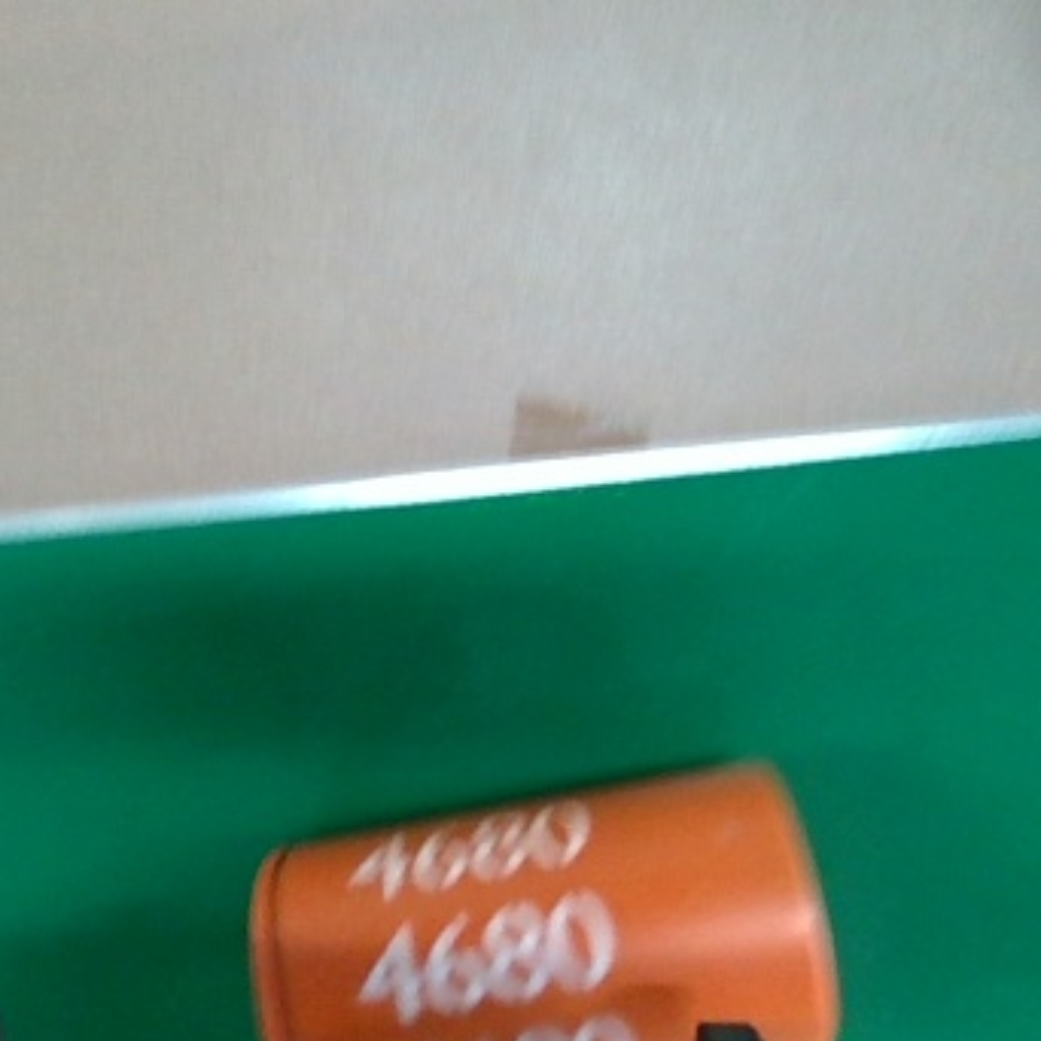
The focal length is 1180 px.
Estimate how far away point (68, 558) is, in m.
0.189
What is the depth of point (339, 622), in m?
0.190
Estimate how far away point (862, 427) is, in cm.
25.4
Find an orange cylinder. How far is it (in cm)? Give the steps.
Pixel: (509, 960)
Edges: (256, 1005), (822, 904)
Span in the image = √((822 - 256)² + (1005 - 904)²) = 575 px
True span ≈ 8.4 cm
Distance = focal length × true span / span in the image = 1180 × 8.4 / 575 = 17.2 cm
